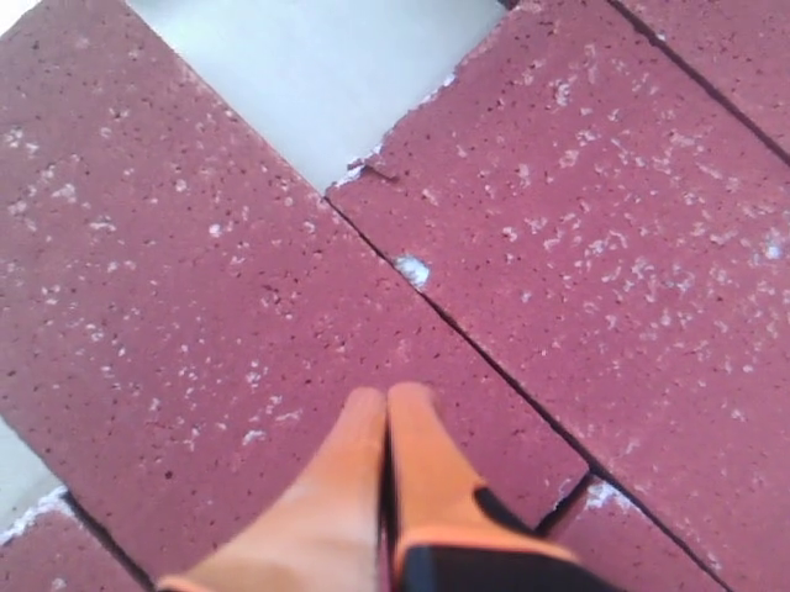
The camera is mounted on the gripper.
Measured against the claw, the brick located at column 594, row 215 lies right.
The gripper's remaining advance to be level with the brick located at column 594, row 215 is 3.8 inches.
